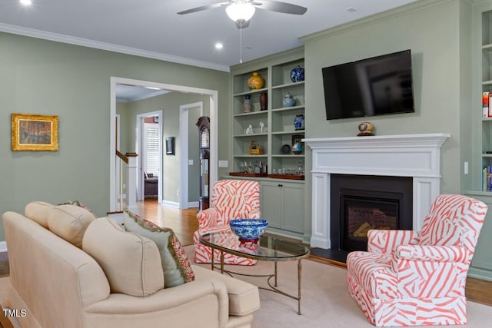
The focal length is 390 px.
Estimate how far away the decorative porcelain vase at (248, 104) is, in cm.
646.5
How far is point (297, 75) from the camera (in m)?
5.574
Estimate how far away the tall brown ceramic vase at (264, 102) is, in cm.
614.5
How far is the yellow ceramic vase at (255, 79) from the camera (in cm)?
621.5
